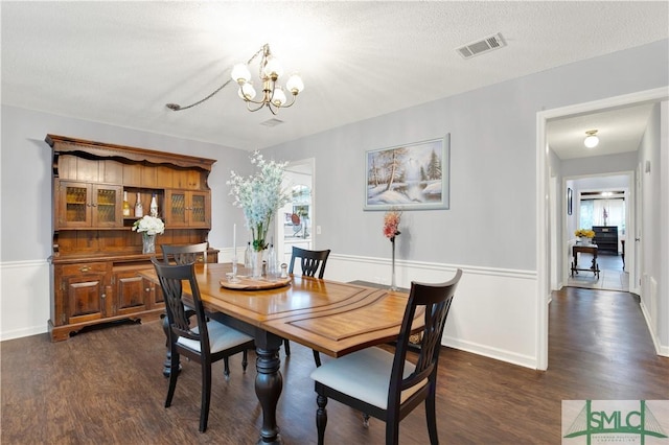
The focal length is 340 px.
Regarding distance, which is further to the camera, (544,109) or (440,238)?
(440,238)

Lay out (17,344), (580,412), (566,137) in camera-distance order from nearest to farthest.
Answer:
1. (580,412)
2. (17,344)
3. (566,137)

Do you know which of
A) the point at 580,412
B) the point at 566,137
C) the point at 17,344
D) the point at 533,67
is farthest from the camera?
the point at 566,137

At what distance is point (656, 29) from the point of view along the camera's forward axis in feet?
7.26

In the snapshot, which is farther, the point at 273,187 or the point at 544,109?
the point at 544,109

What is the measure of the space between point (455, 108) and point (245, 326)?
282 cm

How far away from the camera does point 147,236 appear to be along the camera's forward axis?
4.28 metres

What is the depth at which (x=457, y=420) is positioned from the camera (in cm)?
212

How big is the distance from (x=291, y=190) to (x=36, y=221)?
3.20 meters

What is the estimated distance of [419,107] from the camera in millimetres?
3629

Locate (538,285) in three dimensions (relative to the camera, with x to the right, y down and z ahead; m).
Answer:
(1.72, 0.53, 2.85)

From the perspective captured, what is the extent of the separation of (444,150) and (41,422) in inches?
148

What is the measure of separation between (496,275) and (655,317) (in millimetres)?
1820

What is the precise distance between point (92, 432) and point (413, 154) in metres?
3.45

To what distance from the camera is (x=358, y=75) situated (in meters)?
2.93

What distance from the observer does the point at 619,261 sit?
10.2m

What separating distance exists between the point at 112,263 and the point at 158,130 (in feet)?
6.07

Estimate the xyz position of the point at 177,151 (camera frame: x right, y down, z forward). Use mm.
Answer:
(-2276, -1021, 4918)

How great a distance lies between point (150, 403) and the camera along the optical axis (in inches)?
91.3

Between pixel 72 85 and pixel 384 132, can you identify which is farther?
pixel 384 132

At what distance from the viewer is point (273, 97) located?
7.87 ft

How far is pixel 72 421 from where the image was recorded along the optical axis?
2.12m

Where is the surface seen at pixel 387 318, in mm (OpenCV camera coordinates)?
(244, 441, 1568)
